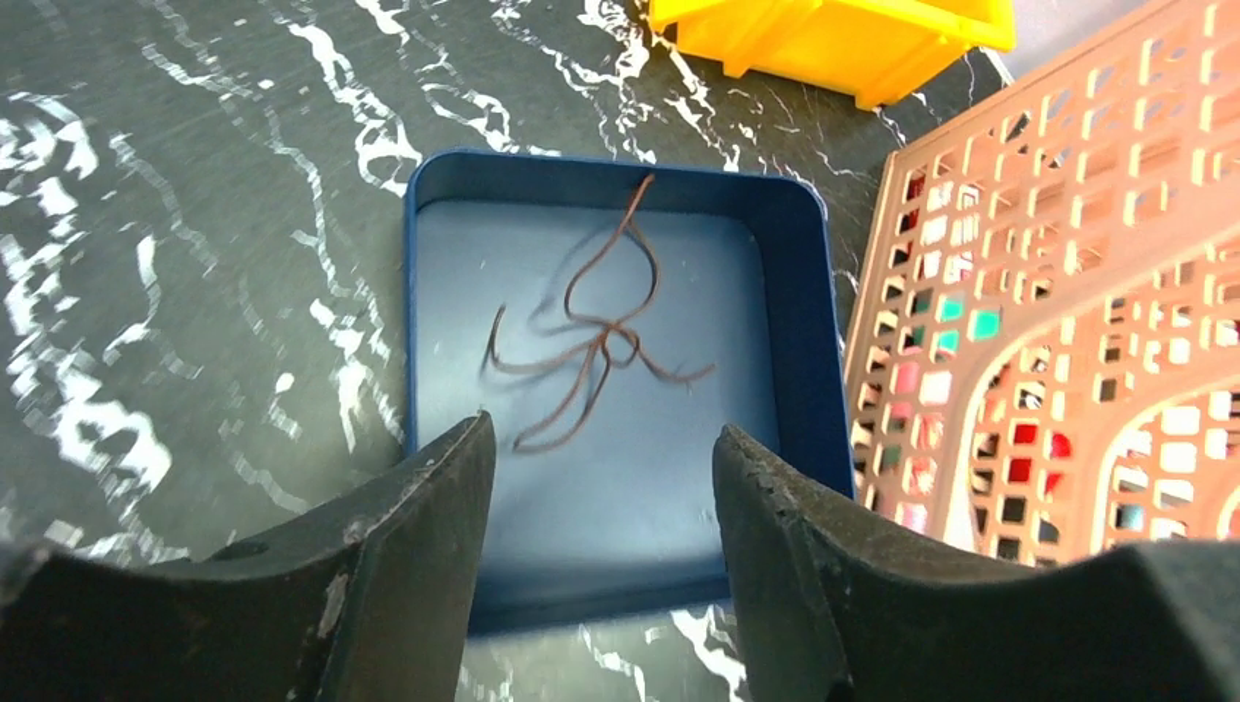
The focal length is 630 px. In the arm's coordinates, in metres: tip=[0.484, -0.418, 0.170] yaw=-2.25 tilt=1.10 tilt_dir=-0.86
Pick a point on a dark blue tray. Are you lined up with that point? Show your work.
Dark blue tray: at (600, 549)
Spot straight below the gripper: (496, 453)
Gap right in the picture ≈ 0.050 m
Gap up in the picture ≈ -0.042 m
Picture right, in the arm's axes = (cos(yaw), sin(yaw)) = (cos(-2.25), sin(-2.25)) = (-0.628, -0.778)
Picture up, in the arm's axes = (-sin(yaw), cos(yaw)) = (0.778, -0.628)
Move = gap right × picture right + gap up × picture up = 0.050 × (-0.628, -0.778) + (-0.042) × (0.778, -0.628) = (-0.064, -0.013) m
Goal = tip + move = (0.484, -0.418) + (-0.064, -0.013) = (0.420, -0.431) m
Distance to move = √((-0.064)² + (-0.013)²) = 0.065 m
Lined up (within 0.02 m)? 0.065 ≥ 0.02, so no
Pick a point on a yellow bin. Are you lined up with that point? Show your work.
Yellow bin: at (863, 47)
Spot straight below the gripper: (496, 453)
Gap right in the picture ≈ 0.175 m
Gap up in the picture ≈ 0.212 m
Picture right, in the arm's axes = (cos(yaw), sin(yaw)) = (cos(-2.25), sin(-2.25)) = (-0.628, -0.778)
Picture up, in the arm's axes = (-sin(yaw), cos(yaw)) = (0.778, -0.628)
Move = gap right × picture right + gap up × picture up = 0.175 × (-0.628, -0.778) + 0.212 × (0.778, -0.628) = (0.055, -0.269) m
Goal = tip + move = (0.484, -0.418) + (0.055, -0.269) = (0.539, -0.687) m
Distance to move = √(0.055² + (-0.269)²) = 0.275 m
Lined up (within 0.02 m)? 0.275 ≥ 0.02, so no
